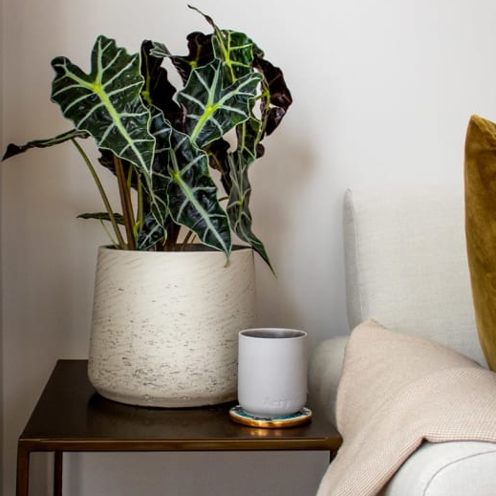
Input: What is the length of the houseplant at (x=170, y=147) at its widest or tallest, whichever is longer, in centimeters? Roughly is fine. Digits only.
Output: 52
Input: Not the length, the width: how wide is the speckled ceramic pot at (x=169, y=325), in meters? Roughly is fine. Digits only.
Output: 0.26
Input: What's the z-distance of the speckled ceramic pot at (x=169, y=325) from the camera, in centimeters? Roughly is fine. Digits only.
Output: 161
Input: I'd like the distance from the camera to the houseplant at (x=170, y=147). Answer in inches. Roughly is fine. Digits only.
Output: 63
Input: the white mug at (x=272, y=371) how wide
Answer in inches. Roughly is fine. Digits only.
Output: 3
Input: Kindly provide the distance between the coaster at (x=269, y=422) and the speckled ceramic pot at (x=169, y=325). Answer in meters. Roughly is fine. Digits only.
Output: 0.18
